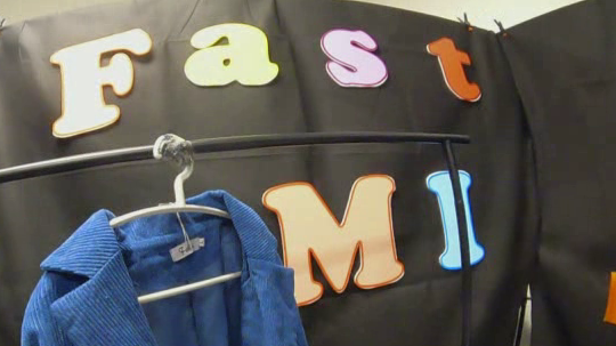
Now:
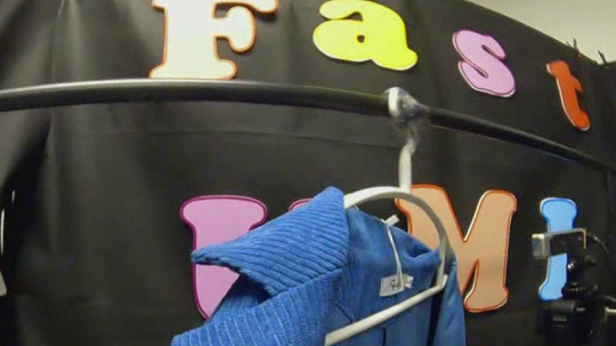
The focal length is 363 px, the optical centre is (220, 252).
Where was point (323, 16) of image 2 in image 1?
[193, 47]
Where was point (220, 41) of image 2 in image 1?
[106, 89]
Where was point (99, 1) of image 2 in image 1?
[9, 62]
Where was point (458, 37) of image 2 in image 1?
[326, 39]
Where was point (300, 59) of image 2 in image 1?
[174, 93]
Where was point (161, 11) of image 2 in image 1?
[57, 67]
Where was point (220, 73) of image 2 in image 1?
[107, 118]
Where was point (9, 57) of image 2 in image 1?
out of view
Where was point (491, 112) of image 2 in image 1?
[359, 104]
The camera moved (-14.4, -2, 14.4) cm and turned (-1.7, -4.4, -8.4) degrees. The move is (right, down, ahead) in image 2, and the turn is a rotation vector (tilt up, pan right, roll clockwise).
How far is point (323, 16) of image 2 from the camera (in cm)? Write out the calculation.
Same point in image 1: (193, 47)
Lens distortion: too large to triangulate
Depth ≈ 60.4 cm
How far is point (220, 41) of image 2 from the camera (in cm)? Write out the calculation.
Same point in image 1: (106, 89)
Lens distortion: too large to triangulate
Depth ≈ 61.6 cm
